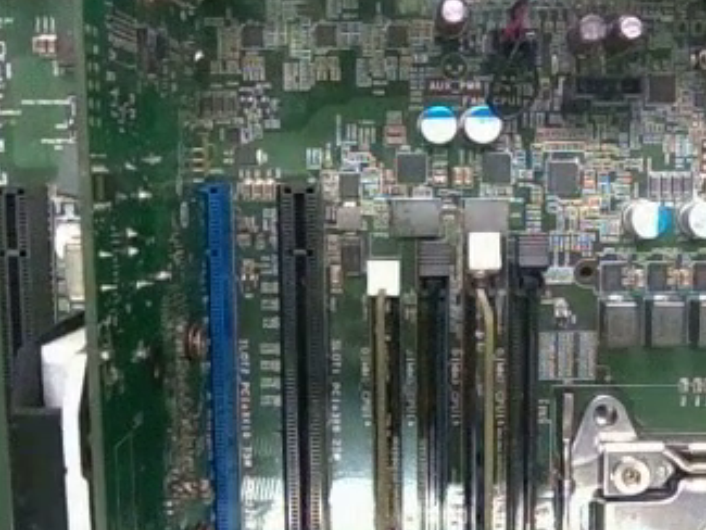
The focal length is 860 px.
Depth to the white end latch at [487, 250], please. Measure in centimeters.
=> 17.2 centimeters
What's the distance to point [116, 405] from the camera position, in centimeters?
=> 13.4 centimeters
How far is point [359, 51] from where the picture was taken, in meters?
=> 0.189 meters
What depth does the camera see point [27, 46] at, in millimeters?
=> 195 millimeters
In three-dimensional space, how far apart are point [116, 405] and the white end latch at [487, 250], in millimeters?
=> 77 millimeters
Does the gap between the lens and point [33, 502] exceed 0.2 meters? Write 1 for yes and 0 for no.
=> 0
